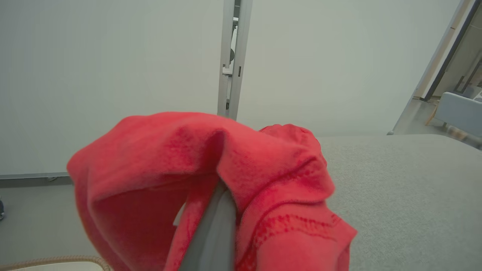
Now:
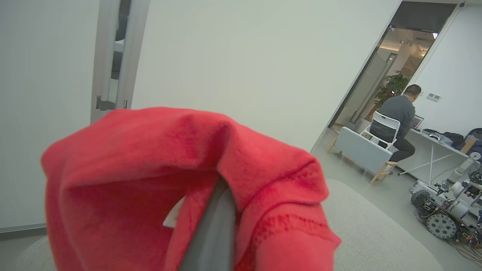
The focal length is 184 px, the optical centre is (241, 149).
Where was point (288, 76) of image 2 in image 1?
[369, 26]
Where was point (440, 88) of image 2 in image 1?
out of view
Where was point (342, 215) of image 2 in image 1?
[444, 154]
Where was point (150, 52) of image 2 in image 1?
[249, 24]
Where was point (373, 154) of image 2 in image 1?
out of view
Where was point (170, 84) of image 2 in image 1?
[263, 49]
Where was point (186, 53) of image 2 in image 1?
[275, 20]
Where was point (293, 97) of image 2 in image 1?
[377, 48]
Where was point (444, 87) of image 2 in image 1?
out of view
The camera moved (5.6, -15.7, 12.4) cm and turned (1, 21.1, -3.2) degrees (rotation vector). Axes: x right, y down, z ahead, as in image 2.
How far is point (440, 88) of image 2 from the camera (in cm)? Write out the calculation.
Same point in image 1: out of view, so can't triangulate
Depth by eye ≈ 236.7 cm
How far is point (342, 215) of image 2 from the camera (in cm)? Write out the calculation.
Same point in image 1: (444, 154)
Lens distortion: too large to triangulate
Depth by eye ≈ 58.1 cm
